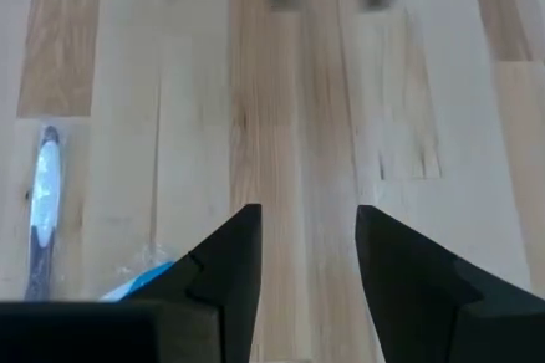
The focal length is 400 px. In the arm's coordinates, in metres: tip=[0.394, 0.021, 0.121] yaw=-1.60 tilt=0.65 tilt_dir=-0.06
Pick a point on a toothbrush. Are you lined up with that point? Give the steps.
Toothbrush: pixel (45, 193)
Where the gripper would land if lowered vertically: (284, 247)
Gap right in the image ~ -0.144 m
Gap up in the image ~ 0.031 m
Image right, in the arm's axes = (cos(yaw), sin(yaw)) = (cos(-1.60), sin(-1.60)) = (-0.029, -1.000)
Image up, in the arm's axes = (-sin(yaw), cos(yaw)) = (1.000, -0.029)
Move = gap right * image right + gap up * image up = -0.144 * (-0.029, -1.000) + 0.031 * (1.000, -0.029) = (0.035, 0.143) m
Target = tip + move = (0.394, 0.021) + (0.035, 0.143) = (0.429, 0.164) m
Distance to move = sqrt(0.035**2 + 0.143**2) = 0.147 m
Lined up (within 0.02 m)? 0.147 >= 0.02, so no
